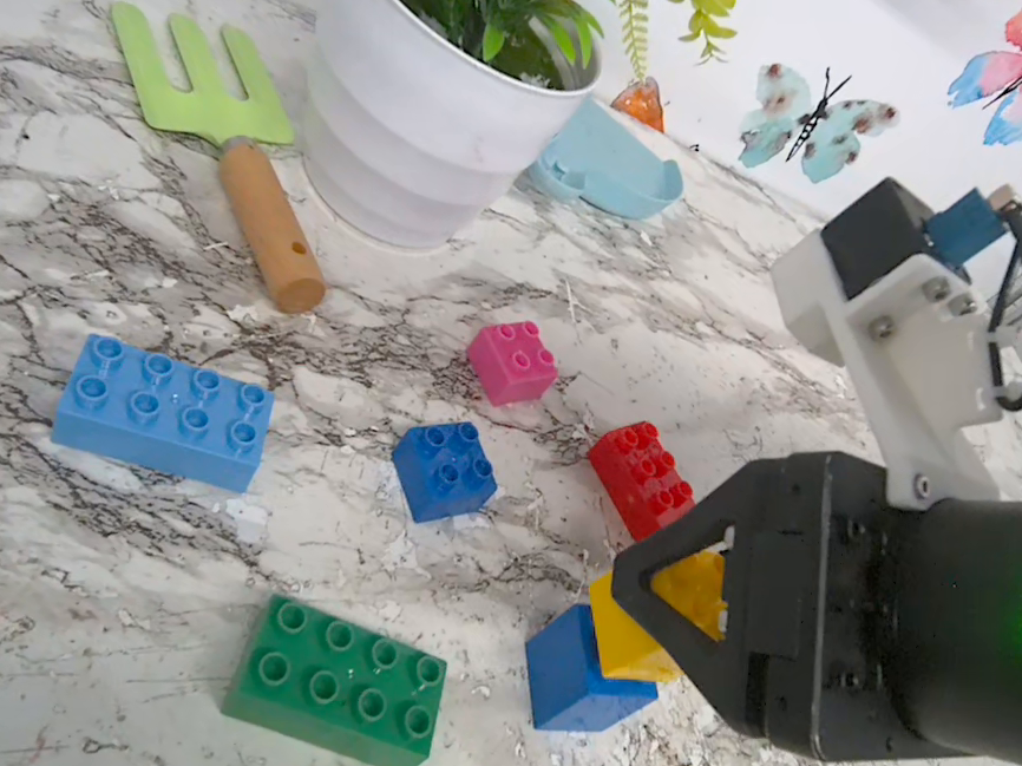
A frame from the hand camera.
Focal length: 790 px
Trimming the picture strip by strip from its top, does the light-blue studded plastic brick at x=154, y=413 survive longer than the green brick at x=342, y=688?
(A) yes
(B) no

B

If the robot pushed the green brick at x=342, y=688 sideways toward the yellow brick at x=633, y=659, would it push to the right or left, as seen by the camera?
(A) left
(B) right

B

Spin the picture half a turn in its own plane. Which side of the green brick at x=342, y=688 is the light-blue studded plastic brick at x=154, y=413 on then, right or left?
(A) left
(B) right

B

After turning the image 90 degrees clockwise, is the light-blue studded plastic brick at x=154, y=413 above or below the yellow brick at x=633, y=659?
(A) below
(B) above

B

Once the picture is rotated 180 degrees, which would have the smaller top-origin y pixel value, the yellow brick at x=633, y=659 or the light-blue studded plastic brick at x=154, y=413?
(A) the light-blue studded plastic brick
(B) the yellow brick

B

